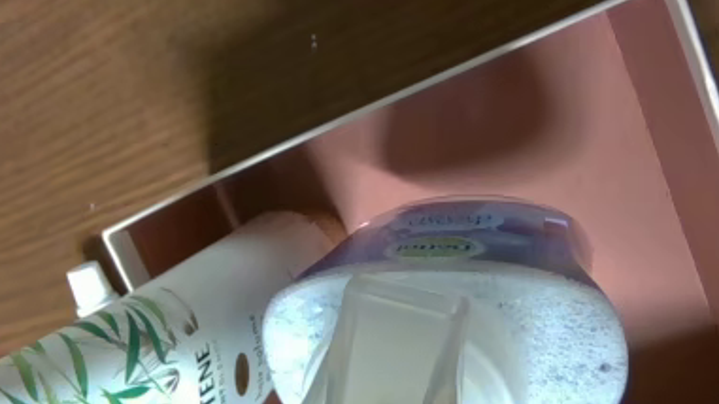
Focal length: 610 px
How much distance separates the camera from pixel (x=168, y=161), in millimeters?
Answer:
The range from the camera to pixel (x=168, y=161) is 296 mm.
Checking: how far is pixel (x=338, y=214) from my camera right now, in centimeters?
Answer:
In camera coordinates, pixel (x=338, y=214) has a depth of 28.6 cm.
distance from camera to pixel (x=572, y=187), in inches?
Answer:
Seen from the camera, pixel (x=572, y=187) lies at a depth of 10.4 in.
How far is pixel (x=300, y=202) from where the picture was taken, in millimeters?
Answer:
The camera is separated from pixel (x=300, y=202) by 288 mm.
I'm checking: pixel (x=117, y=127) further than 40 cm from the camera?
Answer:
No.
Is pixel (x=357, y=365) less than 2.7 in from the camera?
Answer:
No.
